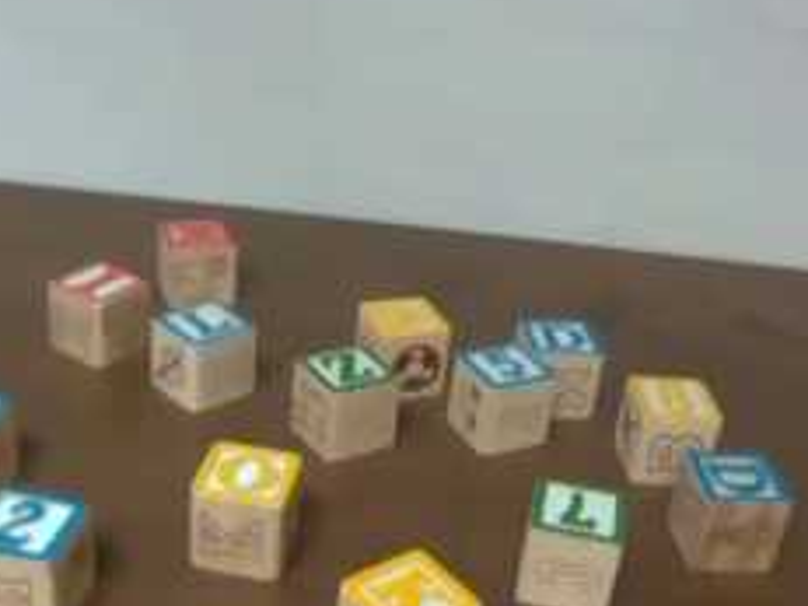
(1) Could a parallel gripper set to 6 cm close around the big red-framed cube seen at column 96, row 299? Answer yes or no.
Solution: yes
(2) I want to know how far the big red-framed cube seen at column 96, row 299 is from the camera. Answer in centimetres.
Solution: I'd say 44.7 cm.
